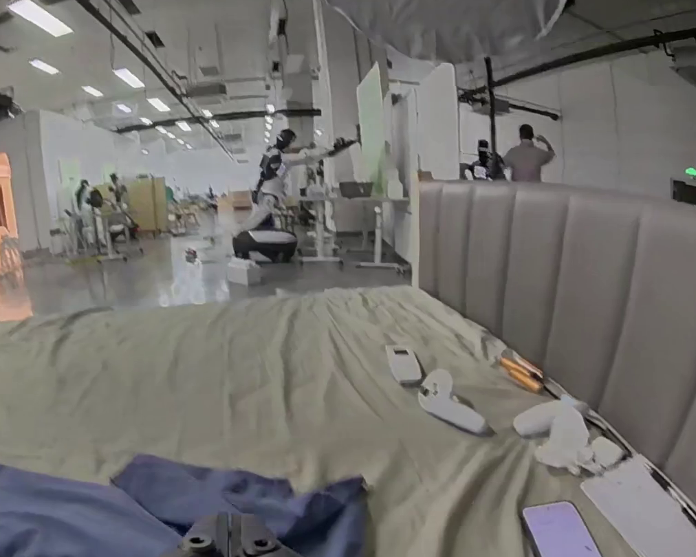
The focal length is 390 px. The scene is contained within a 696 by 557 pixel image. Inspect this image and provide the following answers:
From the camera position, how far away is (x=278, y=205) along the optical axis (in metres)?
4.405

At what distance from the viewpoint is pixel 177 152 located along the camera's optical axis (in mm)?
6969

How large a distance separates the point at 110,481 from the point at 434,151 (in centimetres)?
324.1

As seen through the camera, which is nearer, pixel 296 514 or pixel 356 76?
pixel 296 514

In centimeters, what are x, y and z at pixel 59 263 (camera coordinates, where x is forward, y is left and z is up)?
(521.6, 466.0, 44.3)

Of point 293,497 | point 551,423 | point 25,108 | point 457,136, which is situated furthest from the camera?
point 25,108

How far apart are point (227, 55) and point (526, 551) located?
8988 mm

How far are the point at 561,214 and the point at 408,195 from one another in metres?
3.383

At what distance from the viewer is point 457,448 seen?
0.492 m

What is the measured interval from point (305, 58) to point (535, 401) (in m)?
7.975

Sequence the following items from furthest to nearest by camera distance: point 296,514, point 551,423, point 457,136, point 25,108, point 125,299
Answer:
point 25,108
point 125,299
point 457,136
point 551,423
point 296,514

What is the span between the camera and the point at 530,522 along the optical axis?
1.168ft

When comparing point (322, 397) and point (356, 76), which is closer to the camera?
point (322, 397)

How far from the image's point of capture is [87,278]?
3.972 m

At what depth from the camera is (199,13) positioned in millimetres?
6460

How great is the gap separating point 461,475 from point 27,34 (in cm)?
851.6

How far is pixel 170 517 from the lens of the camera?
325 mm

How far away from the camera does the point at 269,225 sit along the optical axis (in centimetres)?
441.3

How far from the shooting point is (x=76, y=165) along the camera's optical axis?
6.227 metres

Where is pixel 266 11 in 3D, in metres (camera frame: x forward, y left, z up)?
(6.600, 1.165, 5.336)

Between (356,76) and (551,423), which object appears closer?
(551,423)

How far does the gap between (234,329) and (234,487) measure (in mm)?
545

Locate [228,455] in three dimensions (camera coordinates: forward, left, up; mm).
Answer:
(446, 146, -227)
